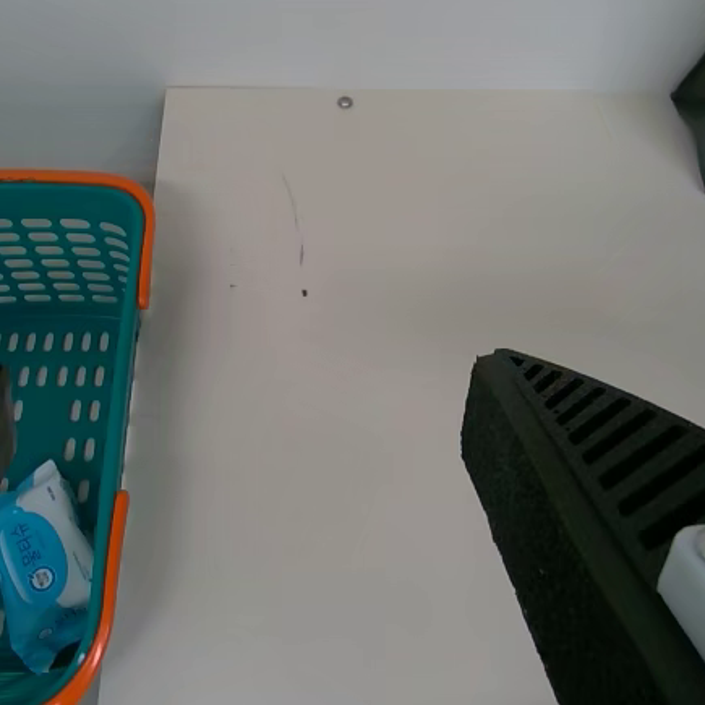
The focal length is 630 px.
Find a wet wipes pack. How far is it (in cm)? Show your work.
Pixel: (28, 537)
Edge pixels: (10, 492), (70, 642)
Span in the image = sqrt((70 - 10)**2 + (642 - 492)**2) = 162 px
Real span ~ 13.0 cm
Depth = focal length * real span / span in the image = 630 * 13.0 / 162 = 50.6 cm
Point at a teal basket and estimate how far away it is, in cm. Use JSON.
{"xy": [20, 266], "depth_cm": 58.5}
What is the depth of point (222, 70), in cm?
58.5
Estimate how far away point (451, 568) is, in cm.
41.2
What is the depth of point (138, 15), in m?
0.53
